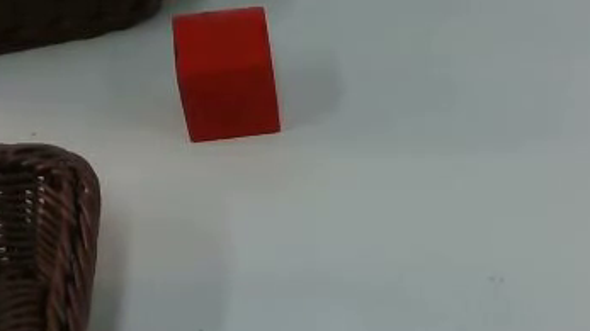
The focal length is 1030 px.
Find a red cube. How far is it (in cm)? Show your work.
Pixel: (226, 72)
Endpoints: (217, 11), (233, 137)
Apparent span = sqrt((233 - 217)**2 + (137 - 11)**2) = 127 px
True span ~ 6.7 cm
Depth = focal length * true span / apparent span = 1030 * 6.7 / 127 = 54.3 cm
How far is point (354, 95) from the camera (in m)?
0.575
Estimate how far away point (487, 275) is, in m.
0.489
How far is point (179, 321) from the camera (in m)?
0.481
